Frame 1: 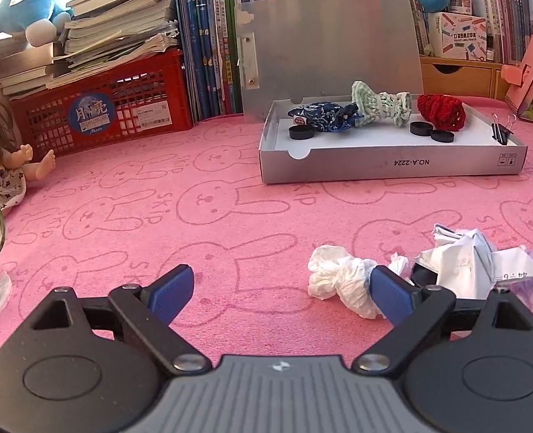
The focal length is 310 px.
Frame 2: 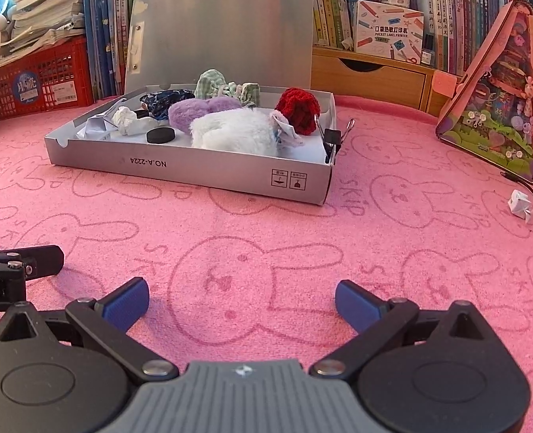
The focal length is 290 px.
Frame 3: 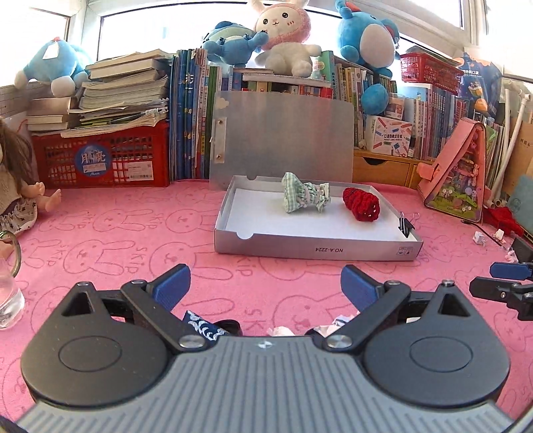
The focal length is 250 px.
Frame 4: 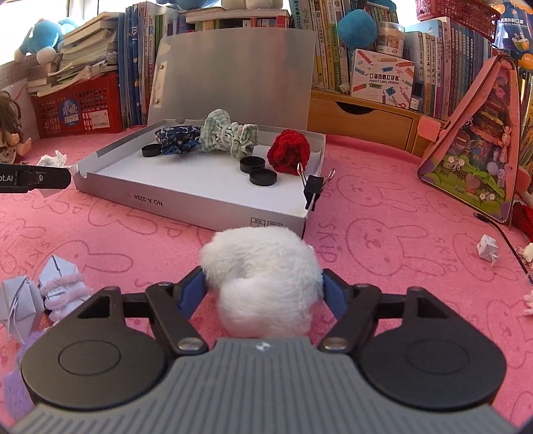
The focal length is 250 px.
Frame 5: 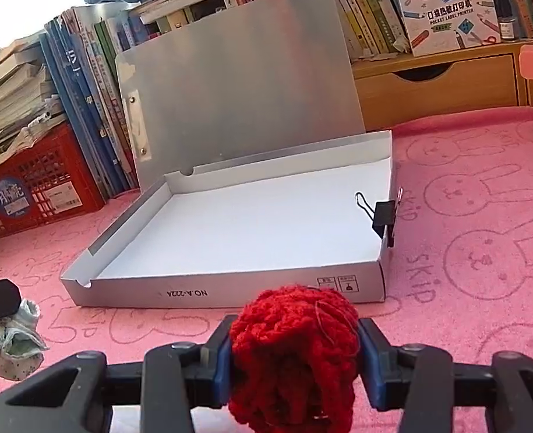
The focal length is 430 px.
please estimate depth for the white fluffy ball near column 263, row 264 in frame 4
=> Somewhere near 12.5 cm.
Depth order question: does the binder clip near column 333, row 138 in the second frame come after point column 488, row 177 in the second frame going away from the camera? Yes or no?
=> No
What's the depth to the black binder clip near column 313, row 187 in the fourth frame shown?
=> Depth: 22.9 cm.
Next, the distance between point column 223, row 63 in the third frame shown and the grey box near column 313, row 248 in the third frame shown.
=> Best guess: 47.4 cm.
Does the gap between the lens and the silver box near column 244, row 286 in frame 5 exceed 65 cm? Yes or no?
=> No
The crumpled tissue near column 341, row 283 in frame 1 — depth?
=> Around 16.0 cm.
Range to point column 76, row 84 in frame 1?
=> Depth: 45.6 cm.
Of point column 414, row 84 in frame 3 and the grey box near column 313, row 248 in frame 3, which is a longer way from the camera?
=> That's point column 414, row 84 in frame 3.
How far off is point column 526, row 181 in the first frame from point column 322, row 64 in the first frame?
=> 36.9 cm
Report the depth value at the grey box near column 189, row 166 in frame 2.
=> The grey box near column 189, row 166 in frame 2 sits about 23.3 cm away.
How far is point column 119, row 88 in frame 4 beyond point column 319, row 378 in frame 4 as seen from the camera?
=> Point column 119, row 88 in frame 4 is 39.6 cm farther back.
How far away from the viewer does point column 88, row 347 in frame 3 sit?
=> About 4.6 cm.
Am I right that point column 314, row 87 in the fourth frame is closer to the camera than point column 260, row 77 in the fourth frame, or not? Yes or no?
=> No
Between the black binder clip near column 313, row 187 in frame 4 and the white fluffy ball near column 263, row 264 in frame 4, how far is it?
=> They're about 12.4 cm apart.
